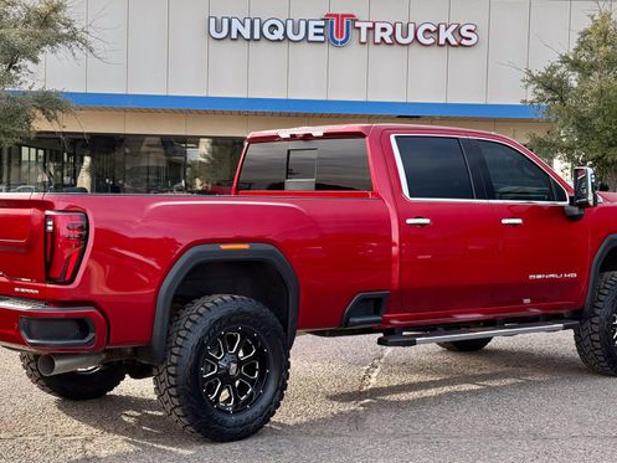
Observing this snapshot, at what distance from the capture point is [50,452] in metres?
5.17

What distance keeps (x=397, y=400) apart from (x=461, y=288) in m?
0.93

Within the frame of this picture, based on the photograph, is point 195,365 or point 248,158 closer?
point 195,365

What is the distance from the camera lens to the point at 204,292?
19.2ft

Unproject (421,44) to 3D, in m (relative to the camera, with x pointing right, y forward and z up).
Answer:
(3.65, 29.67, 6.06)

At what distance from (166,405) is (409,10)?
26160 mm

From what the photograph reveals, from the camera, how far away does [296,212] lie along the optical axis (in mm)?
5702

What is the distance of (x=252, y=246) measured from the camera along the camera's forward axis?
5.50 m

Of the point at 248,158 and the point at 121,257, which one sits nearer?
the point at 121,257

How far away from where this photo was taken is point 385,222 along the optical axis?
6.11 meters

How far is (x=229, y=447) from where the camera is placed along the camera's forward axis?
5371 millimetres

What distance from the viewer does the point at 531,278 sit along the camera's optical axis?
7.06m

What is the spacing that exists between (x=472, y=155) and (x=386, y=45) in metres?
23.5

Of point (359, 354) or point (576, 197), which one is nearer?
point (576, 197)

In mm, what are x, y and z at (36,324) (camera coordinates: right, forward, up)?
(-1439, 4860, -493)

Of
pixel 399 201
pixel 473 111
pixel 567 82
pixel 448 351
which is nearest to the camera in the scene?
pixel 399 201

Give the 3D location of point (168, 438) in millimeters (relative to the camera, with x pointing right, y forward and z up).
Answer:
(-845, 5563, -1248)

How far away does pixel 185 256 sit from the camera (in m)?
5.24

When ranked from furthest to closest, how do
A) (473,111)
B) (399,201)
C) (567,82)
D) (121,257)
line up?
(473,111) > (567,82) > (399,201) > (121,257)

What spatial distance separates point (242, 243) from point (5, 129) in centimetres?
1740

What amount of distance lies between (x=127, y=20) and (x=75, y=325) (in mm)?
26137

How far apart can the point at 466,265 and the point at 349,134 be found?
125cm

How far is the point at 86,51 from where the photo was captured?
96.4ft
